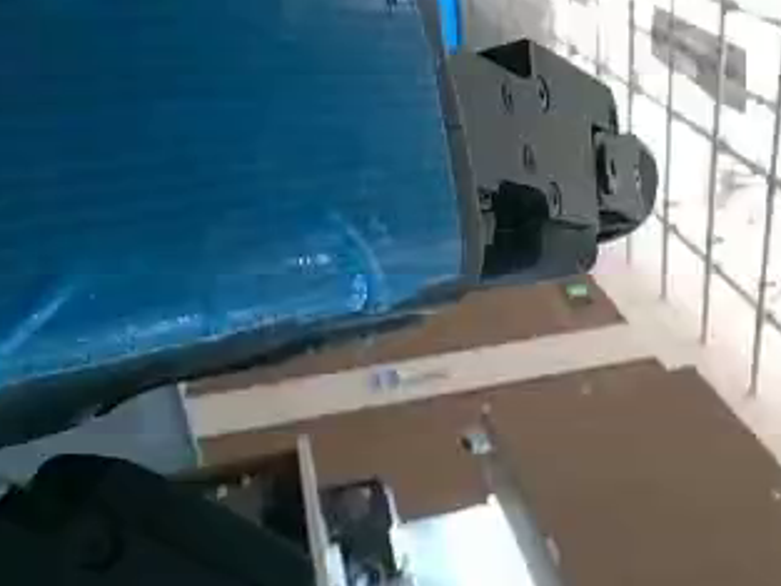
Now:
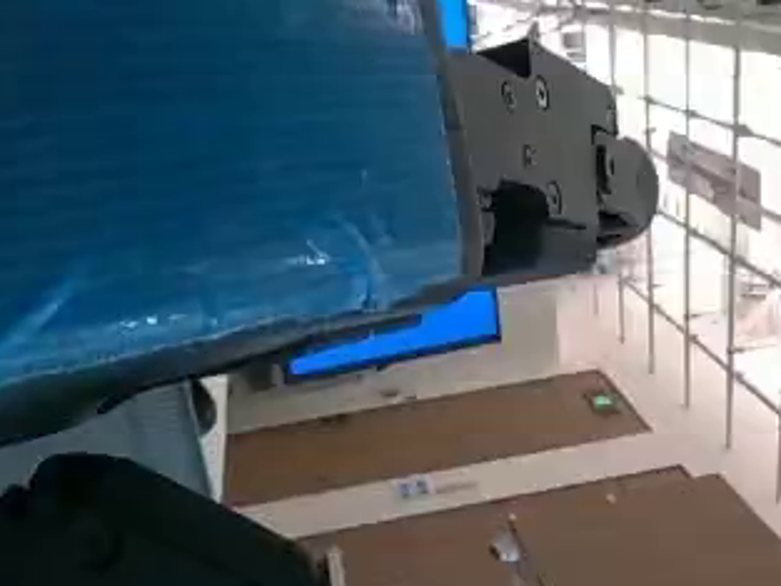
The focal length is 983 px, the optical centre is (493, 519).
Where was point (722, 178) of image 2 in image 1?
[707, 57]
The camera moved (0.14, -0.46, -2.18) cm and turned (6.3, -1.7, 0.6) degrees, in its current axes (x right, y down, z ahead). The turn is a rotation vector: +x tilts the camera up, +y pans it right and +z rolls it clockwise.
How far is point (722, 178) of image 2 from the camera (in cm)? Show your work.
Match in image 1: (707, 57)
Lens distortion: small
Corrected for the turn = (707, 57) rotated by (-6.3, 1.7, -0.6) degrees = (724, 178)
Parallax in x = 724 - 722 = 2 px, too small to triangulate
Estimated depth ≈ 435.9 cm
